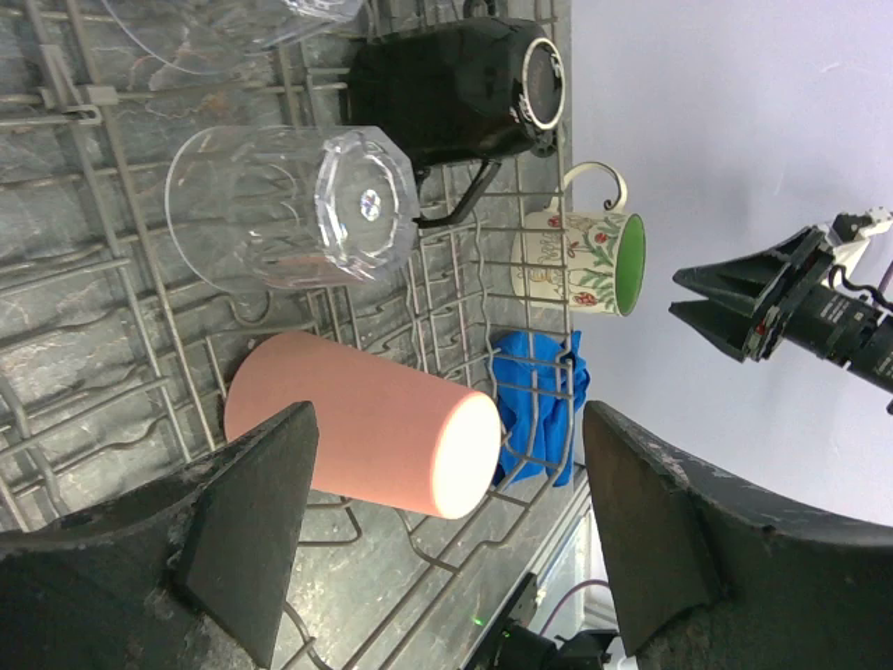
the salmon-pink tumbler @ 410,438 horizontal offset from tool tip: Left: 1.7 cm.
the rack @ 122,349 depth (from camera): 24.7 cm.
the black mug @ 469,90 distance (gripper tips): 20.6 cm.
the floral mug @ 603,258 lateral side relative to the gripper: Right.
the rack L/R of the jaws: Left.
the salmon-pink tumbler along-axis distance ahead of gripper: 3.6 cm.
